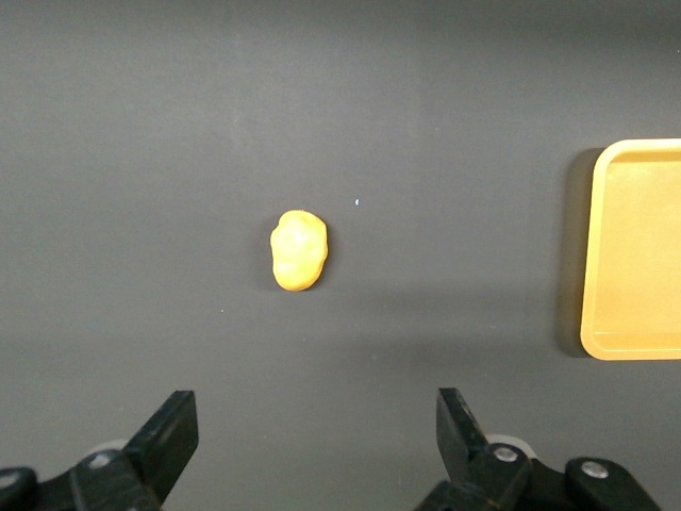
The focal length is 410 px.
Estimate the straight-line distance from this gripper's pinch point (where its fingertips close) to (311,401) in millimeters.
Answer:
406

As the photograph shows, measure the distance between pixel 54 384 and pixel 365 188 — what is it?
48.6 cm

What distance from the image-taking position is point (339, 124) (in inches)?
19.16

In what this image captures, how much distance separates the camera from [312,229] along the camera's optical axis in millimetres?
470

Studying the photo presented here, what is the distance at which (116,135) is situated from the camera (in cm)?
48.9

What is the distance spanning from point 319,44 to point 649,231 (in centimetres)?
45.8

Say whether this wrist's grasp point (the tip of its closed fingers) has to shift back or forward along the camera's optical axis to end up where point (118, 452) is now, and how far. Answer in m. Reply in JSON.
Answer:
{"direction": "back", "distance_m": 0.054}

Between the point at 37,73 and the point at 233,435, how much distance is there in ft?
1.665

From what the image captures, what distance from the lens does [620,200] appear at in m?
0.497

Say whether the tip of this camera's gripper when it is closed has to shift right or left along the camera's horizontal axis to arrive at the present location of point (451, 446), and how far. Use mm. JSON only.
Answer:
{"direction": "right", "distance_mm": 44}

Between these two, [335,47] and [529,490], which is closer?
[529,490]

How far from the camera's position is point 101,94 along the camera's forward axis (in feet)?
1.578

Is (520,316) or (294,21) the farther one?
(520,316)

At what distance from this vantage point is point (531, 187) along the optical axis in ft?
1.635

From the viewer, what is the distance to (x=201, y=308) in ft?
1.728

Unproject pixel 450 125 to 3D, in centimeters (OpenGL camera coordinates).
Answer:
(12.6, 16.0, -48.6)

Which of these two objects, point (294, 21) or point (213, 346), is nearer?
point (294, 21)

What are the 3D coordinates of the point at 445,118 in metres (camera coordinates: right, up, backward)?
(0.120, 0.167, -0.485)

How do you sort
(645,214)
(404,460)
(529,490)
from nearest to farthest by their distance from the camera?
(529,490), (645,214), (404,460)

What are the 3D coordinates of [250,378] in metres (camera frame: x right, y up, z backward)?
(-0.123, -0.156, -0.543)

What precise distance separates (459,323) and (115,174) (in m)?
0.465

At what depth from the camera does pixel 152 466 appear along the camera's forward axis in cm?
11.8

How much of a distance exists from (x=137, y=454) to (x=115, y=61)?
50.5 centimetres

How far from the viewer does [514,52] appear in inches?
18.59

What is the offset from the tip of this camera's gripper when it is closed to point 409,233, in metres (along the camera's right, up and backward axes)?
(0.091, 0.095, -0.345)

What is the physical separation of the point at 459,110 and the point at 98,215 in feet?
1.496

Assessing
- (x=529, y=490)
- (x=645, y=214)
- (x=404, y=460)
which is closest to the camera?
(x=529, y=490)
